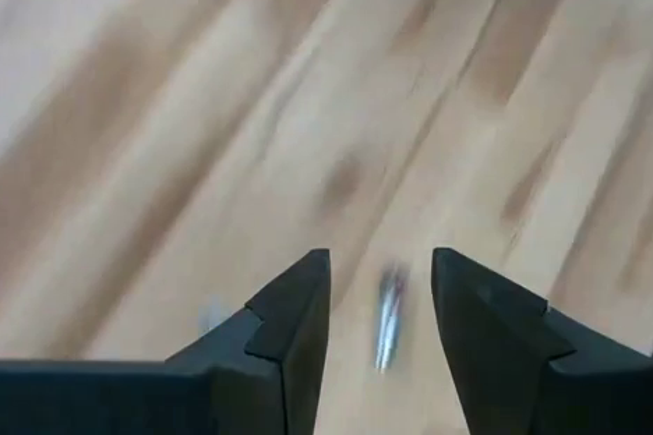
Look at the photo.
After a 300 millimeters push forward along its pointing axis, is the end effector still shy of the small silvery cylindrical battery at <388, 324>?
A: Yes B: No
B
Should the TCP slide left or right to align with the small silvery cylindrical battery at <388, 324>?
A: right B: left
A
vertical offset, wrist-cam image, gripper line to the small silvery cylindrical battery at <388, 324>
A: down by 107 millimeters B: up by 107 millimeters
A
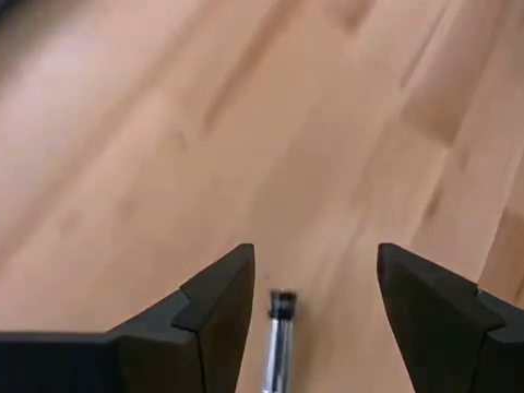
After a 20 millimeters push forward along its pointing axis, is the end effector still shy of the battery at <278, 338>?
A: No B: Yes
B
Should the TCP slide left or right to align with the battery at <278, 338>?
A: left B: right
A
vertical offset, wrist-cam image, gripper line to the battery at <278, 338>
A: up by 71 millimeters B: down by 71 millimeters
B
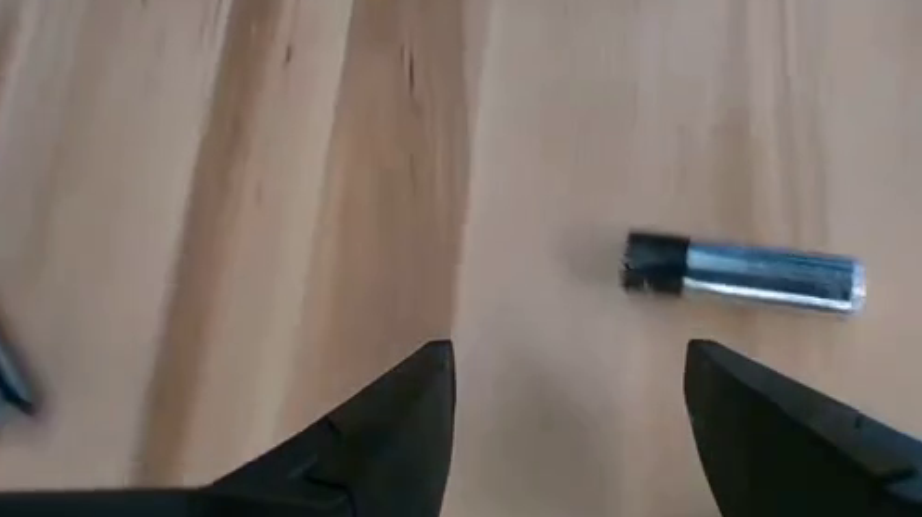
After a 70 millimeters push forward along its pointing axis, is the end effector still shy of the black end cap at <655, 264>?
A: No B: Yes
A
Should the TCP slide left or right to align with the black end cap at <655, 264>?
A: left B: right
B
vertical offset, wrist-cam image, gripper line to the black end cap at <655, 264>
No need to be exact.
up by 8 millimeters
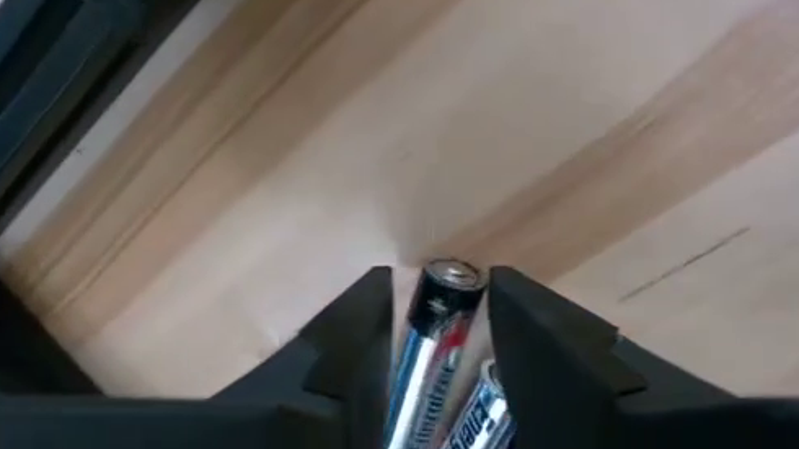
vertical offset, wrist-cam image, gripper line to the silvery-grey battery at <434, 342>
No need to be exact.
down by 13 millimeters
